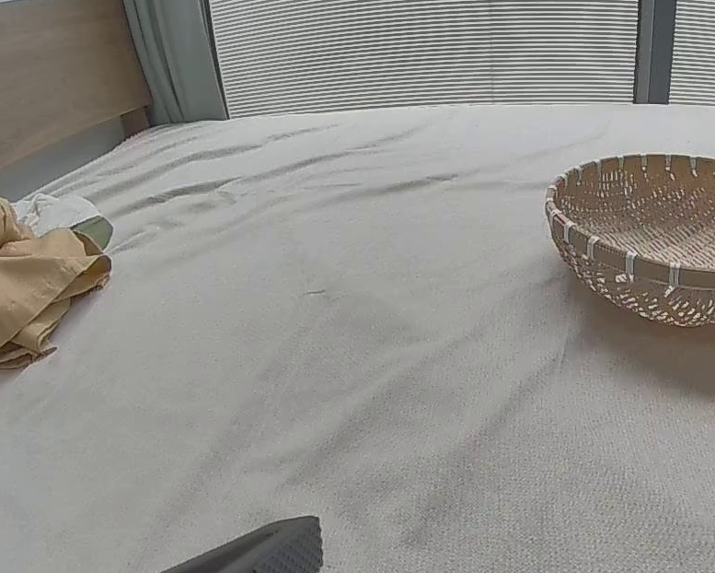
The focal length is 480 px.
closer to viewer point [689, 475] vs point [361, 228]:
point [689, 475]
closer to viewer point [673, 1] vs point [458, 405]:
point [458, 405]
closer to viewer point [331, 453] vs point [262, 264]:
point [331, 453]
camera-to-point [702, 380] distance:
274 millimetres
